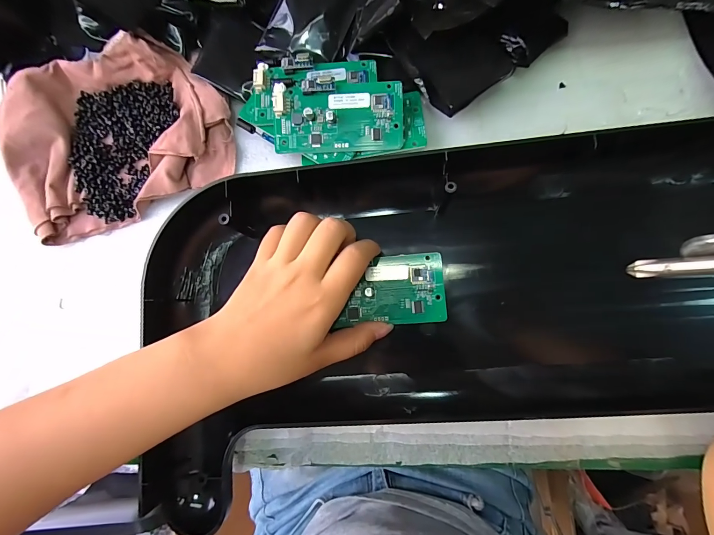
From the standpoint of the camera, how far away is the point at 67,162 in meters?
0.27

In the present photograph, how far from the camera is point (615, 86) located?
0.24 metres

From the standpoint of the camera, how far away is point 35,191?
0.26 m

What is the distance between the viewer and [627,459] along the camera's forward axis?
0.702 feet

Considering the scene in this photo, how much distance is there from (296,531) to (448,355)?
0.32 m

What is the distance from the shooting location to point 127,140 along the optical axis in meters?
0.27

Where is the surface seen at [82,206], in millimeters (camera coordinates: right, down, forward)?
(-224, -50, 268)

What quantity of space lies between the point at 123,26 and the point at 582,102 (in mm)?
347

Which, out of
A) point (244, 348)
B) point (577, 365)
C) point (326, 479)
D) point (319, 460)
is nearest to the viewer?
point (244, 348)

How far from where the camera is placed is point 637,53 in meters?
0.24

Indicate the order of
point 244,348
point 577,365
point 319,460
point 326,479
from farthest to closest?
point 326,479 → point 319,460 → point 577,365 → point 244,348

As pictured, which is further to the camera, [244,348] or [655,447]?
[655,447]

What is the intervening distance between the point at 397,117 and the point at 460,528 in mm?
402

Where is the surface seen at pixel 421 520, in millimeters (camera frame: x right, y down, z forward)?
(66, 256, 332)

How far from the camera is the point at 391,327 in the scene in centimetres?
22.4

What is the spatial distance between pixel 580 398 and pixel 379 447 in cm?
13.2

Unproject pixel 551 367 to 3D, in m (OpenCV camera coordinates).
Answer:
(0.127, 0.065, 0.213)

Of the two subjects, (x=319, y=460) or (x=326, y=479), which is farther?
(x=326, y=479)

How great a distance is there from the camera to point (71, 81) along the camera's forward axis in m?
0.27

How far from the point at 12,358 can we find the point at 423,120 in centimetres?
48.7

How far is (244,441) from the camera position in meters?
0.24

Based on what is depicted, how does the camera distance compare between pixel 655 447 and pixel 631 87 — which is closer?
pixel 655 447

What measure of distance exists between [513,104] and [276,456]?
31.3 centimetres
